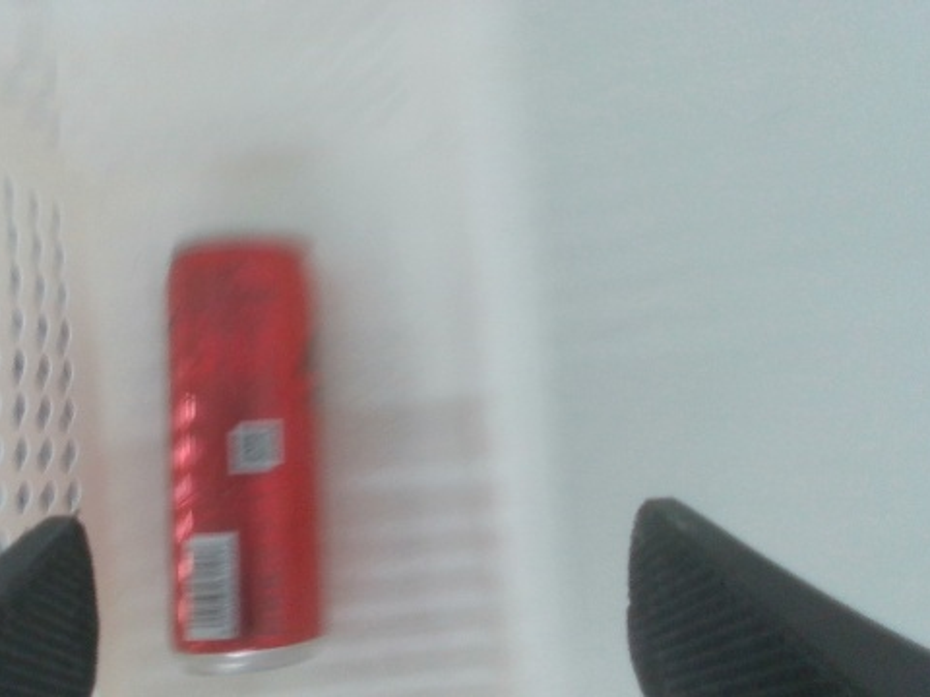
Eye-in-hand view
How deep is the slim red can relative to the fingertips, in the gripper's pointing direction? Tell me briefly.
Roughly 0.139 m.
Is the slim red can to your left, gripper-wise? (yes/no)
Yes.
